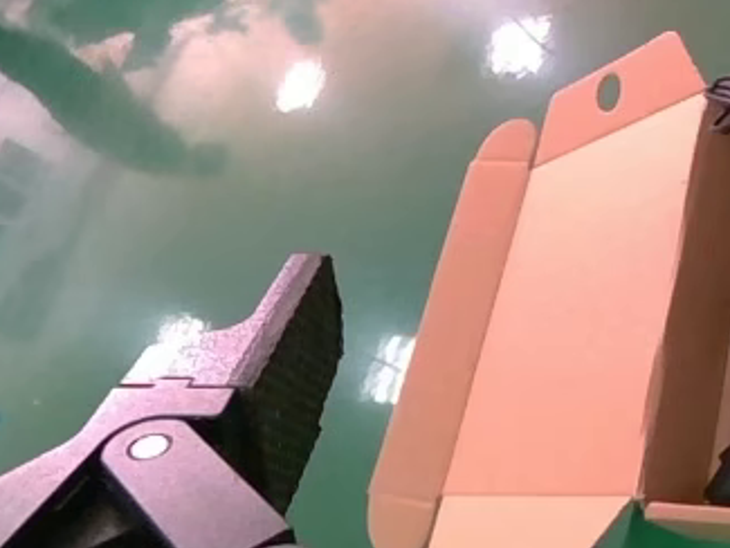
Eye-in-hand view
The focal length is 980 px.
Which of these two is further from the camera: the spot at 472,457, the spot at 497,192?
Answer:
the spot at 497,192
distance the spot at 528,263 and the spot at 454,409
Measure in inches.
Answer:
4.1 inches
How far does the camera sit from the spot at 522,342 in inches?
Answer:
23.6 inches
How far into the scene is the spot at 528,263, counting from the camera in inches?
Answer:
24.6 inches
